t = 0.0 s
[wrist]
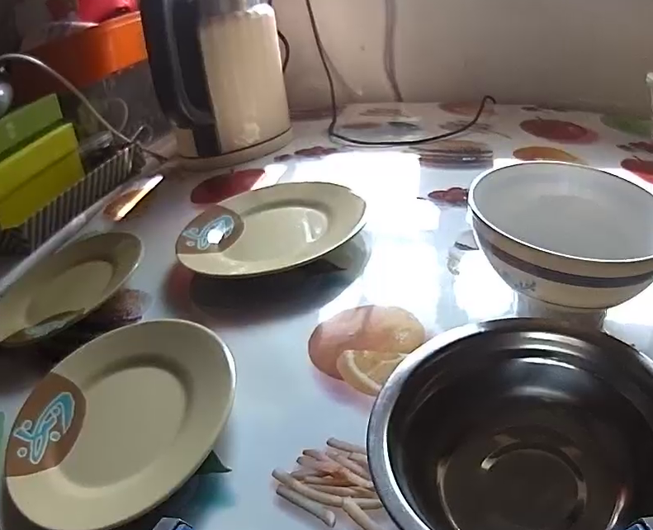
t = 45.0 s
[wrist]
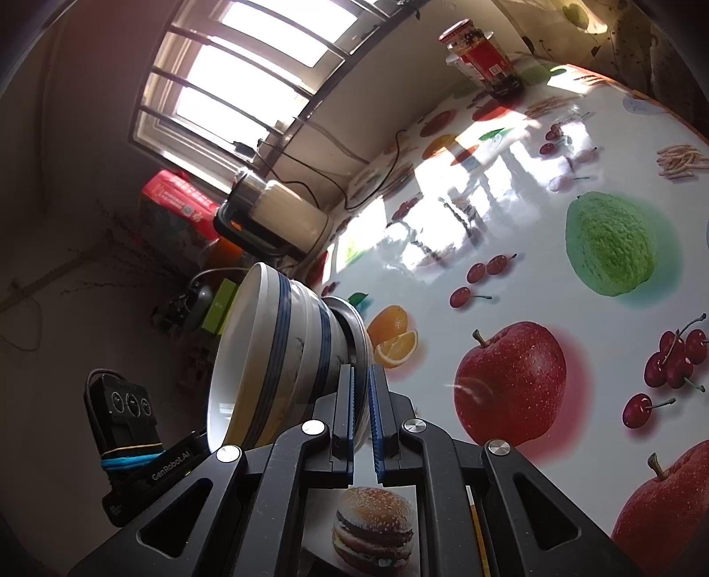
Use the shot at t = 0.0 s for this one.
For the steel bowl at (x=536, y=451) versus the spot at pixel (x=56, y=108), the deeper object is the spot at pixel (x=56, y=108).
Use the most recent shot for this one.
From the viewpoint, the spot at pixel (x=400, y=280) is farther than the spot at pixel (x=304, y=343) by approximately 19 centimeters.
